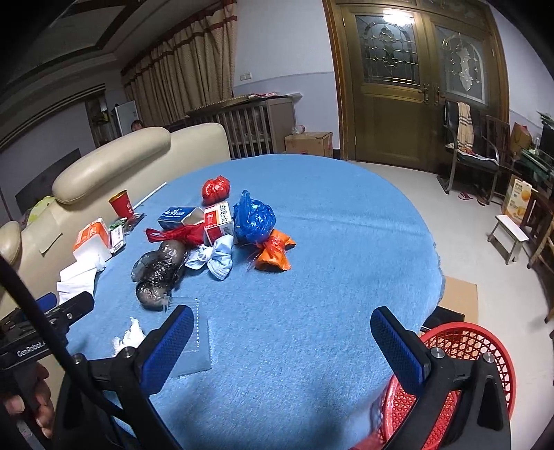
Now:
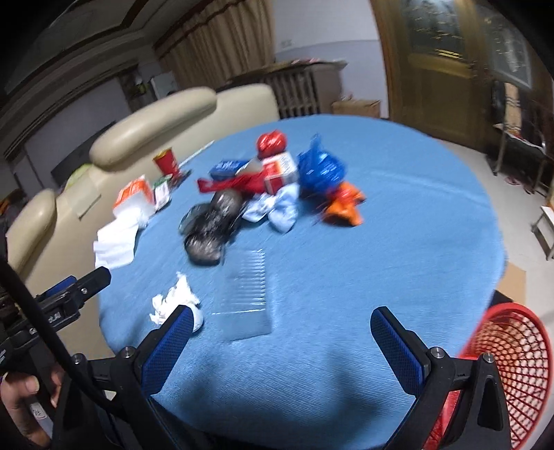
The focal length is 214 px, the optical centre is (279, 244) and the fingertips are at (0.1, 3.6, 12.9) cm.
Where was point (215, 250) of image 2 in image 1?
[162, 297]
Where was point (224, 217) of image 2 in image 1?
[168, 267]
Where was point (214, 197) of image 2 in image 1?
[160, 247]
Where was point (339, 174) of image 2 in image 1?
[267, 225]
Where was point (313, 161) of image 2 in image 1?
[244, 214]
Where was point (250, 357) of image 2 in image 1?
[195, 390]
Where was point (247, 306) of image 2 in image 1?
[190, 347]
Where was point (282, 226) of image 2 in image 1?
[219, 275]
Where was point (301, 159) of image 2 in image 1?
[236, 210]
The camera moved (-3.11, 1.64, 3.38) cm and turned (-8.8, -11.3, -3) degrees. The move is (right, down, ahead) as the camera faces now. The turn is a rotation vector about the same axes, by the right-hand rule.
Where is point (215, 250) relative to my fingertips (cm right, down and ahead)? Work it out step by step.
Match in image 1: (162, 297)
Lens distortion: too large to triangulate
Estimated depth: about 25.8 cm
Right of the camera: about -8.0 cm
Down from the camera: about 0.8 cm
From the fingertips = (right, down, depth) - fingertips = (-8.0, 0.8, 25.8) - (0.1, 3.6, 12.9) = (-8.1, -2.8, 12.9) cm
Between the fingers? no
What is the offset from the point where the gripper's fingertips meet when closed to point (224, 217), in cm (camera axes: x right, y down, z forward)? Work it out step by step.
Match in image 1: (168, 267)
Lens distortion: too large to triangulate
Estimated depth: about 27.5 cm
Right of the camera: about -7.4 cm
Down from the camera: about -3.5 cm
From the fingertips = (right, down, depth) - fingertips = (-7.4, -3.5, 27.5) - (0.1, 3.6, 12.9) = (-7.5, -7.1, 14.6) cm
Between the fingers? no
